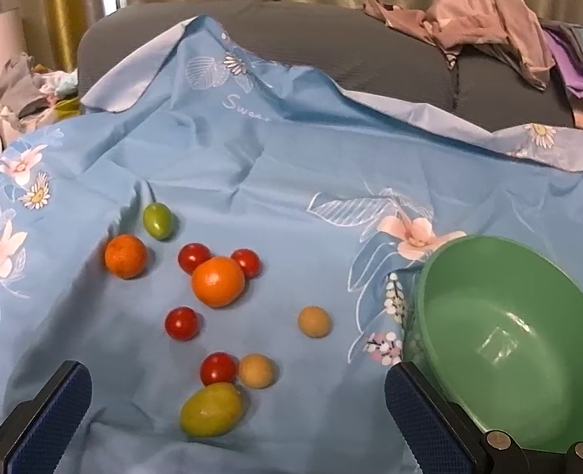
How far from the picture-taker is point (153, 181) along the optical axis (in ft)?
1.306

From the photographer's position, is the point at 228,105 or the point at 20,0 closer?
the point at 228,105

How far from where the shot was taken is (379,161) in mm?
525

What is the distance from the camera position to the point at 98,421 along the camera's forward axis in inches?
7.45

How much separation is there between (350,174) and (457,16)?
41.1 centimetres

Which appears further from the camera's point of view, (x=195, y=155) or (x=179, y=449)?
(x=195, y=155)

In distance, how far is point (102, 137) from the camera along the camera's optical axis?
491 mm

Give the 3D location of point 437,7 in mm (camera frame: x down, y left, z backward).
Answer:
(-443, -299, -553)

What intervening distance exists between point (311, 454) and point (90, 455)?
0.147 m

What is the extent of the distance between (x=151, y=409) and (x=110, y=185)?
0.274 metres

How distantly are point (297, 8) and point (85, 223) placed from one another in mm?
561

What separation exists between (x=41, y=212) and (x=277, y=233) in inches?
11.89

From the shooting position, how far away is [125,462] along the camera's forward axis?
6.86 inches

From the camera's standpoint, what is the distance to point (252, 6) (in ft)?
1.956

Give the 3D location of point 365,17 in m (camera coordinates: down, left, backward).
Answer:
(-0.428, -0.160, -0.600)

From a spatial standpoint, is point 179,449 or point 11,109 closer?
point 179,449

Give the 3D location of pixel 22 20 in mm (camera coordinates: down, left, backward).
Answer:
(-814, 915, -838)

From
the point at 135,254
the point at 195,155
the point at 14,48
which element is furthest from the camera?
the point at 14,48

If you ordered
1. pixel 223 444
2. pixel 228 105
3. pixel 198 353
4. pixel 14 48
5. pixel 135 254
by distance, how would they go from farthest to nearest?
pixel 14 48 → pixel 228 105 → pixel 135 254 → pixel 198 353 → pixel 223 444

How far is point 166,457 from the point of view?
17.4 cm

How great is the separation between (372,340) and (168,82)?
563 mm

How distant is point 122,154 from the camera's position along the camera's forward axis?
1.570 ft

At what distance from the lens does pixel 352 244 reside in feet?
1.230
